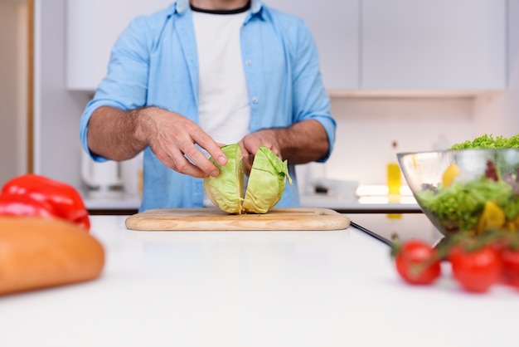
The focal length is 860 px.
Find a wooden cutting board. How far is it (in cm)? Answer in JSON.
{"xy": [237, 219], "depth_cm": 138.4}
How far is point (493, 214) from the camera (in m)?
1.062
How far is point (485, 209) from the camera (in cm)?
106.2
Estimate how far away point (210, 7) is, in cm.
199.6
